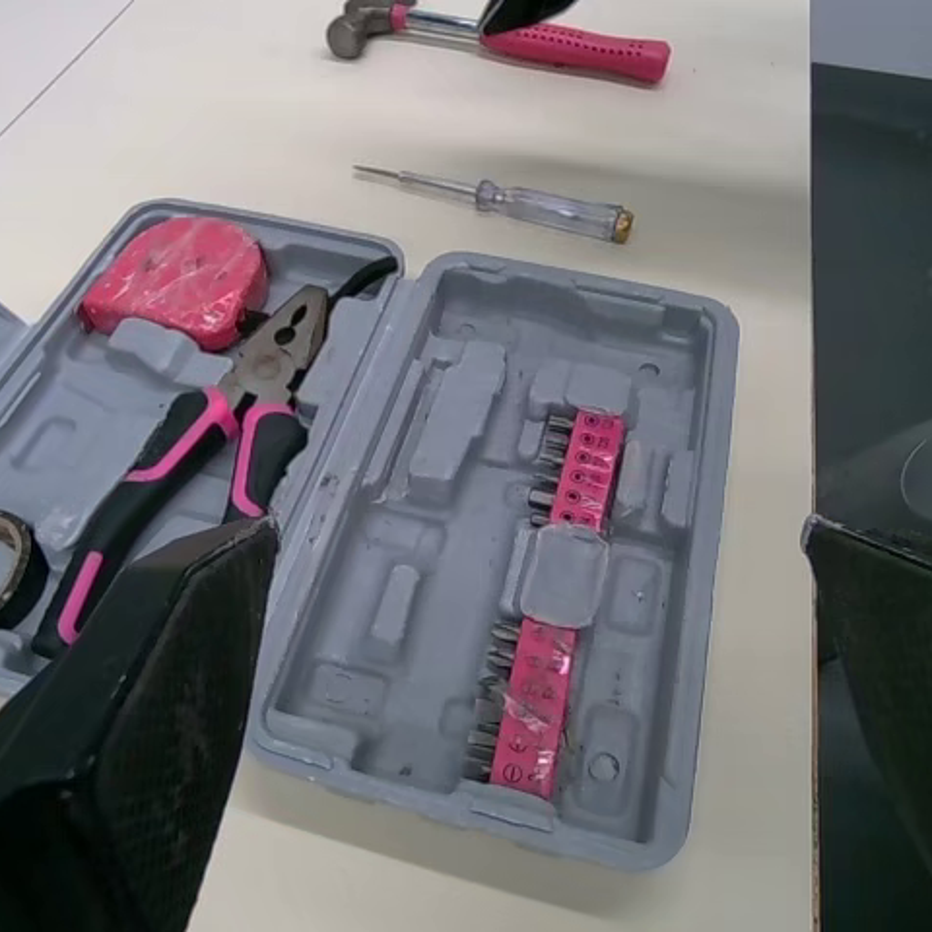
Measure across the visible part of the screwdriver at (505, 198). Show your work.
True span ≈ 12.9 cm
Edges: (356, 166), (629, 226)
Span in pixels = √((629 - 356)² + (226 - 166)²) = 280 px
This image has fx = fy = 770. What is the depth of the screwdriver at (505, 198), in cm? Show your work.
Distance from the camera = focal length × true span / span in pixels = 770 × 12.9 / 280 = 35.5 cm
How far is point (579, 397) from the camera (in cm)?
26.2
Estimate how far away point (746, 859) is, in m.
0.199
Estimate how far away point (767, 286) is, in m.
0.316
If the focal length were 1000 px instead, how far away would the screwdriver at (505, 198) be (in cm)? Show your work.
Distance from the camera = focal length × true span / span in pixels = 1000 × 12.9 / 280 = 46.1 cm
